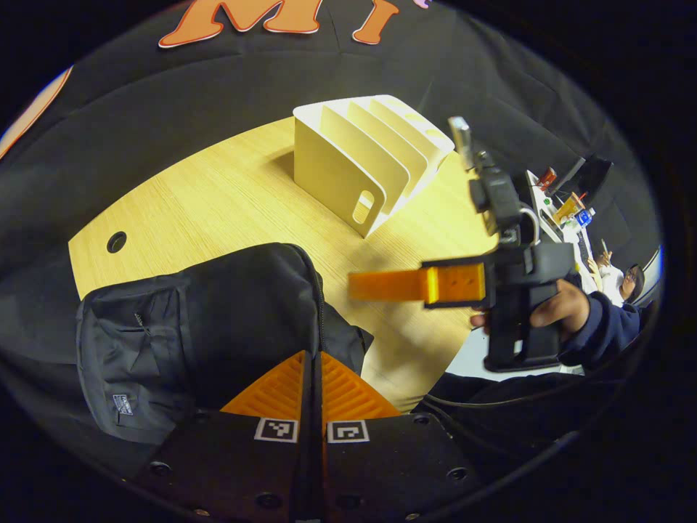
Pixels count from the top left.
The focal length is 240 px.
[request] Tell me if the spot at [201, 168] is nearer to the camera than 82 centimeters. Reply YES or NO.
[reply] YES
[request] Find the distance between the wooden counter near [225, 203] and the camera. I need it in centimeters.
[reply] Its depth is about 38.6 centimeters.
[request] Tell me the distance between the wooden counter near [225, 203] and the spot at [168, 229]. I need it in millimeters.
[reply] I get 128 millimeters.
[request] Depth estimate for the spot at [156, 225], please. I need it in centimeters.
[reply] It's 34.0 centimeters away.
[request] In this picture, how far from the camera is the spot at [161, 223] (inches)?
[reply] Around 13.5 inches.
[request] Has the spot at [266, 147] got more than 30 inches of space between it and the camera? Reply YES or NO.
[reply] NO
